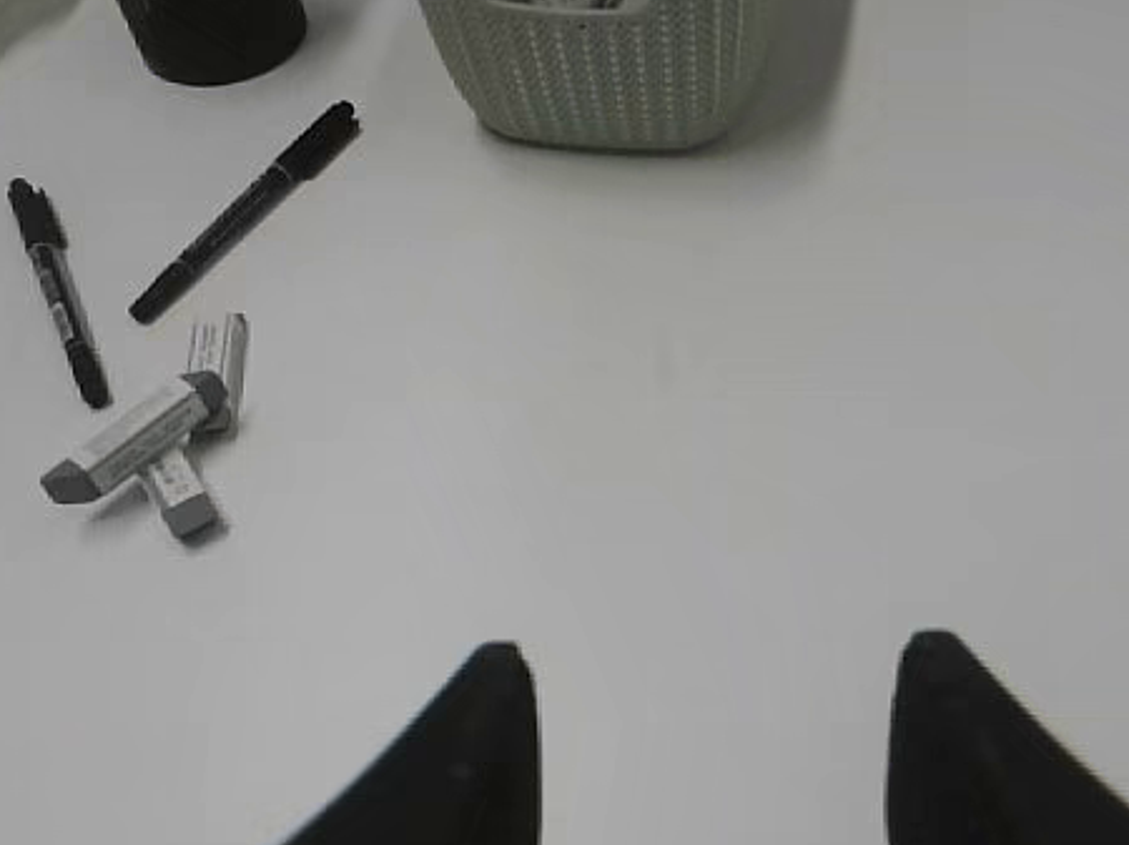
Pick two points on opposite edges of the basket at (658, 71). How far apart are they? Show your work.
Physical span ≈ 13.5 cm
Edges: (432, 35), (768, 35)
Apparent span = 768 - 432 = 336 px
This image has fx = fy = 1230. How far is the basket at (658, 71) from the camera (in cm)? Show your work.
Depth = focal length × physical span / apparent span = 1230 × 13.5 / 336 = 49.4 cm
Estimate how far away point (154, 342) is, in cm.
47.5
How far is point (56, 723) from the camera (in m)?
0.378
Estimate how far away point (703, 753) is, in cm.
36.5
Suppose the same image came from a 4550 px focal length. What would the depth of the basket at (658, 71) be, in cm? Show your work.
Depth = focal length × physical span / apparent span = 4550 × 13.5 / 336 = 182.8 cm
